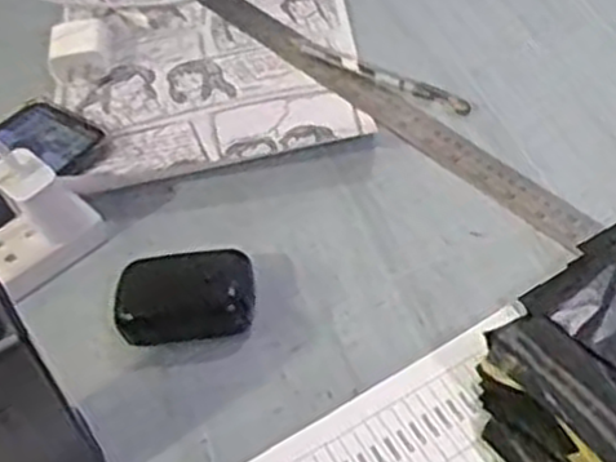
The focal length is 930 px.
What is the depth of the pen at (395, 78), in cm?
70.6
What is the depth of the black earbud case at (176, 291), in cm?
54.4
